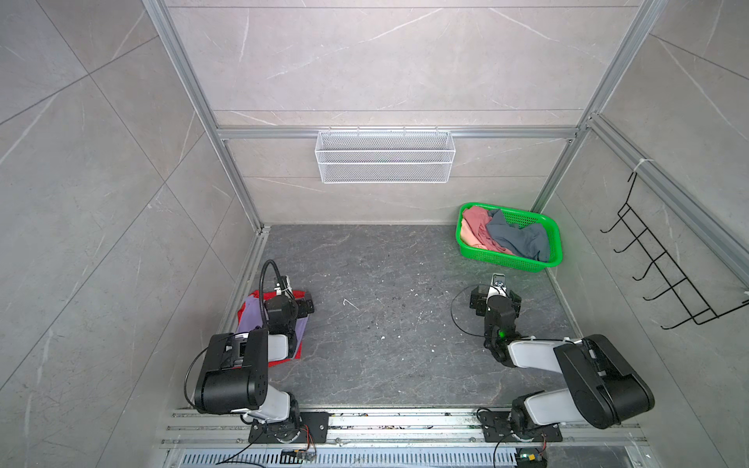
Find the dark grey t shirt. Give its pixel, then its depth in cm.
(531, 241), 108.0 cm
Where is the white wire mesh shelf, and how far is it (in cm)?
(336, 160), 89.5 cm
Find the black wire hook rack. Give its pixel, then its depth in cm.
(634, 222), 76.3 cm
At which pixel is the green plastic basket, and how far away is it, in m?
(514, 217), 1.159 m
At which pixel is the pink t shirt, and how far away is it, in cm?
(474, 231), 105.9 cm
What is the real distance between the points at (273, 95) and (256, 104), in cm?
6.5
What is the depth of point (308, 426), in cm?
74.7
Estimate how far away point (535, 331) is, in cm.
92.4
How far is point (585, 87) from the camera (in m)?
0.85
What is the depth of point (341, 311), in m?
0.97
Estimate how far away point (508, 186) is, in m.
1.12
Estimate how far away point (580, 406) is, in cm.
46.8
